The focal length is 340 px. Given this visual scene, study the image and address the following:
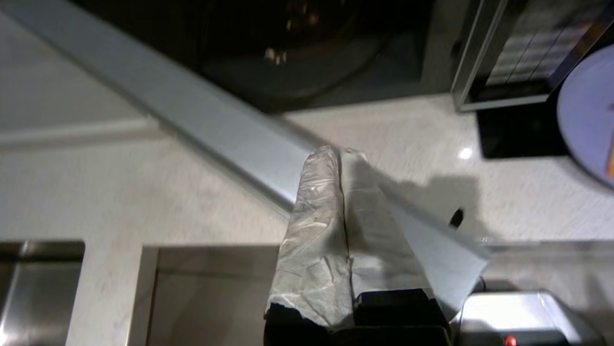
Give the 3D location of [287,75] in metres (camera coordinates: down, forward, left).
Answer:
(-0.125, 0.441, 0.025)

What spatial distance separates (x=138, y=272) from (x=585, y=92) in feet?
2.09

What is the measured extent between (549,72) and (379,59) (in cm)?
18.0

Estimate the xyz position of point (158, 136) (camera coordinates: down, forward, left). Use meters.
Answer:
(-0.056, 0.529, 0.233)

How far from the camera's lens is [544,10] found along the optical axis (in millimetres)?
283

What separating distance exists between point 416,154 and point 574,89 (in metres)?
0.20

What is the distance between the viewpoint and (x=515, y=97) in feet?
1.31

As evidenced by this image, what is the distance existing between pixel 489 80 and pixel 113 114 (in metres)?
0.53

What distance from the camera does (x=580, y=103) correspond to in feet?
1.34

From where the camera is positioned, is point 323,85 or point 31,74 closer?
point 323,85

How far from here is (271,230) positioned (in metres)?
0.46

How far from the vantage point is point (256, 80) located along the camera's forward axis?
44.6cm

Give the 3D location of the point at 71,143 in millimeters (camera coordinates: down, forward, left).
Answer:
(-50, 569, 400)

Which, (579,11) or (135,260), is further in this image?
(135,260)

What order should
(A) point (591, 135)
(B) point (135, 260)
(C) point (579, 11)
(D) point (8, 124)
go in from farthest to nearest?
(D) point (8, 124), (B) point (135, 260), (A) point (591, 135), (C) point (579, 11)

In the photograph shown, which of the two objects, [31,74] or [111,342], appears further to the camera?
[31,74]

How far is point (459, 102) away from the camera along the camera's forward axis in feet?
1.41

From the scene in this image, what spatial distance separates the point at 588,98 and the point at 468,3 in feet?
0.75

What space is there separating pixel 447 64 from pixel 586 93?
181 mm

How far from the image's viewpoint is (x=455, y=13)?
322 mm

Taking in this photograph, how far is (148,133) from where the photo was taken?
532 mm

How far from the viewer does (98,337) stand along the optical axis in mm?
465

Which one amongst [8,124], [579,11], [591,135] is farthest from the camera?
[8,124]
